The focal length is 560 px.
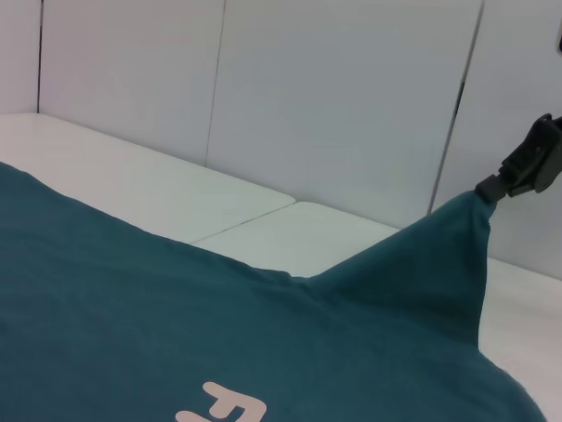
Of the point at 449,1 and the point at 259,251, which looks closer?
the point at 259,251

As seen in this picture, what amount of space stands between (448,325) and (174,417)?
279 mm

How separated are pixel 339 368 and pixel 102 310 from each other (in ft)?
0.631

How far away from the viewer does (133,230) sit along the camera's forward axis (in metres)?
0.621

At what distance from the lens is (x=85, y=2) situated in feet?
3.341

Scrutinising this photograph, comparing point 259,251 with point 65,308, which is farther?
point 259,251

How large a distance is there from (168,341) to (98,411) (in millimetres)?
92

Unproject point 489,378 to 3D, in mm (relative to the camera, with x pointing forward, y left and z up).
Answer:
(443, -161, -130)

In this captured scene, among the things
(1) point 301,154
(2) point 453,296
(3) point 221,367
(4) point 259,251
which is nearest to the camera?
(3) point 221,367

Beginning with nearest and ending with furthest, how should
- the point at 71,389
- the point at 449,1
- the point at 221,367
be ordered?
1. the point at 71,389
2. the point at 221,367
3. the point at 449,1

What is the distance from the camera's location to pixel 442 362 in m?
0.457

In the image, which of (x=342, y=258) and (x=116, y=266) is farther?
(x=342, y=258)

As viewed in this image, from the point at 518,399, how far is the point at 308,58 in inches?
22.71

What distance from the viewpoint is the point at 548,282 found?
0.728m

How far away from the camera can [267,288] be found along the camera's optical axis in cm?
53.9

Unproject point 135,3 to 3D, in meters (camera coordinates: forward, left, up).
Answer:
(0.972, 0.249, 0.354)

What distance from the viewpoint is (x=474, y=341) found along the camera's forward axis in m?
0.509

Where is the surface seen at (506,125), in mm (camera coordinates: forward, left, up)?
(743, -292, 110)

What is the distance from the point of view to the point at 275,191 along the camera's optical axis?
91.1cm

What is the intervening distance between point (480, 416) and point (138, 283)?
299 mm

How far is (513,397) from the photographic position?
1.402ft

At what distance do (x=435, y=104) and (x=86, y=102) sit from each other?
0.645 metres

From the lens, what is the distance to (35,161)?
0.814 meters
